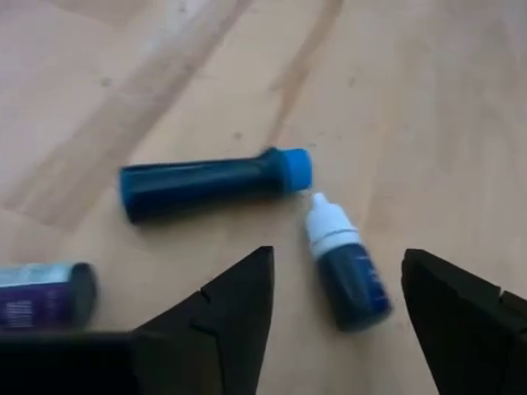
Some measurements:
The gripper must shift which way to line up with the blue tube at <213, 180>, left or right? left
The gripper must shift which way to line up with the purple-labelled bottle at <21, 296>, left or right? left
